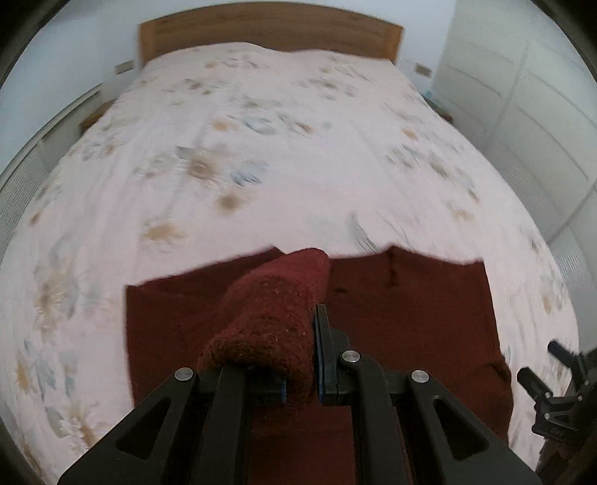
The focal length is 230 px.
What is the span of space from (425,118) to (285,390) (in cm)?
103.4

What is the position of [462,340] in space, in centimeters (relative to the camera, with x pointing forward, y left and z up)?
(25.7, -22.6, -12.2)

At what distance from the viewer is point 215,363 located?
0.07 metres

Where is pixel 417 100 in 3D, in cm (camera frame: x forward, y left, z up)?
(84.5, -55.3, 78.9)

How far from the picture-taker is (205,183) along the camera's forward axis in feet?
1.14

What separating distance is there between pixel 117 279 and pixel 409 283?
40.4 centimetres

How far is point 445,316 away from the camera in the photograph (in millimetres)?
271

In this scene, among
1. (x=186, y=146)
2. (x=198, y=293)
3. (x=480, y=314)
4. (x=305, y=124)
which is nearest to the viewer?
(x=198, y=293)

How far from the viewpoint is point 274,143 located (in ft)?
1.42

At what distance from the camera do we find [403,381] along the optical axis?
6.7 centimetres

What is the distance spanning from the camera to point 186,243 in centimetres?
28.0

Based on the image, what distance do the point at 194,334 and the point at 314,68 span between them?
3.628 ft

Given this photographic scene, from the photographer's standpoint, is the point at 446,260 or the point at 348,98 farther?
the point at 348,98

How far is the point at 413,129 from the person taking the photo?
2.019 ft

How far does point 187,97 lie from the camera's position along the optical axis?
0.54m

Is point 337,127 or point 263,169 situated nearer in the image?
point 263,169

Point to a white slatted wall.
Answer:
(22, 179)
